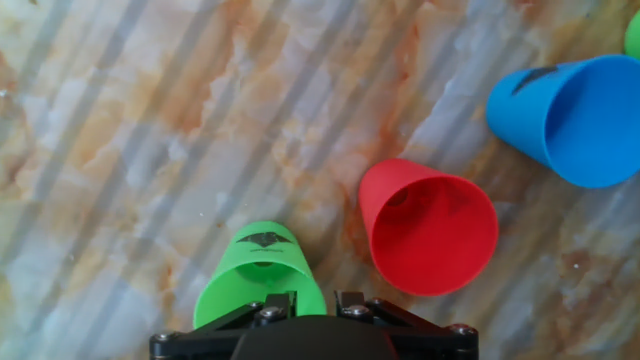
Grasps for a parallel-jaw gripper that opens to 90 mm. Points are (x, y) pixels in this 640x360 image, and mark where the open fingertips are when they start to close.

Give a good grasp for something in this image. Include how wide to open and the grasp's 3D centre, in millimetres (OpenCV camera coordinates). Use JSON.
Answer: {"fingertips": [[267, 216], [268, 276]], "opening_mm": 39, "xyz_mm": [-34, 43, 275]}

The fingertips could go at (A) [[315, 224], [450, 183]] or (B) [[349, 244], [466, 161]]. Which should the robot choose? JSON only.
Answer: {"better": "B", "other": "finger_hits_object"}

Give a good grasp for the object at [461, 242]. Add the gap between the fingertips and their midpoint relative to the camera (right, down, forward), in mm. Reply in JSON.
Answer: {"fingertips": [[366, 267], [473, 171]], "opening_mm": 90, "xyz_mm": [60, 28, 284]}

